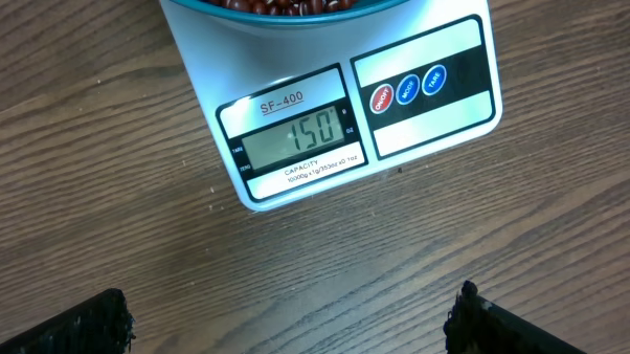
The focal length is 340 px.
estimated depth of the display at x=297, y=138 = 182 millimetres
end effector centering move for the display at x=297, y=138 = 1 millimetre right, then 16 millimetres up
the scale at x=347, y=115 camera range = 180 millimetres
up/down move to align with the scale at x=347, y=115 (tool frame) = 28 millimetres up
